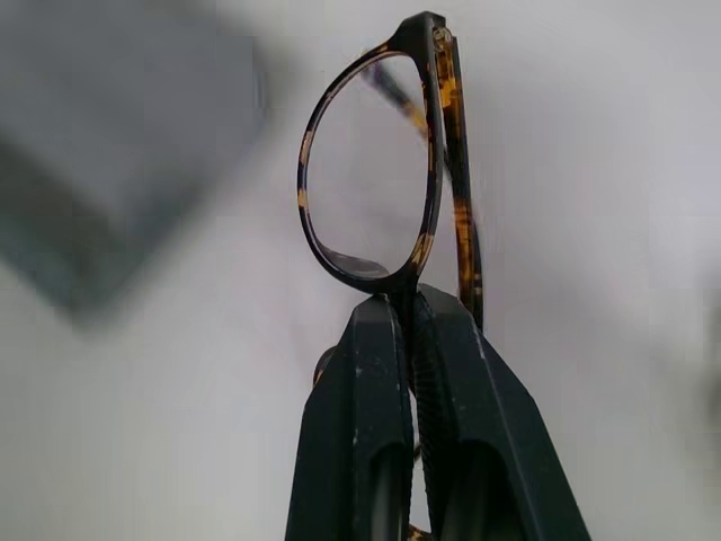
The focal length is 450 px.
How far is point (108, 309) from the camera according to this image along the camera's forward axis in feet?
0.54

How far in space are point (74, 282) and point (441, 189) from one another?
5.79 inches

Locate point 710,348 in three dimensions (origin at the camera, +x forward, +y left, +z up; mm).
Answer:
(154, -125, -27)

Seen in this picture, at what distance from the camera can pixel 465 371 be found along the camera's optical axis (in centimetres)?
6.6

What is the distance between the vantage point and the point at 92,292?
0.17 meters

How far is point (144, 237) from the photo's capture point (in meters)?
0.17

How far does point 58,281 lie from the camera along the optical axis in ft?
0.55

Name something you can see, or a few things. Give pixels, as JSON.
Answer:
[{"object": "glasses", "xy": [377, 169]}]

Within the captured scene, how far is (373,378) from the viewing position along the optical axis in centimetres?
6.5

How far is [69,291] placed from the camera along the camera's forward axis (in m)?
0.17

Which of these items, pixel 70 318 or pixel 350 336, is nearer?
pixel 350 336

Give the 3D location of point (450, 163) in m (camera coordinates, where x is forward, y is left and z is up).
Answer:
(0.095, -0.020, 0.023)

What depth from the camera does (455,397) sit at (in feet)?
0.21

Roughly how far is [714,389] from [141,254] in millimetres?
211

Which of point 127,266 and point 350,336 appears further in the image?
point 127,266

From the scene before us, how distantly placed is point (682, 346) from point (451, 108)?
0.13 metres
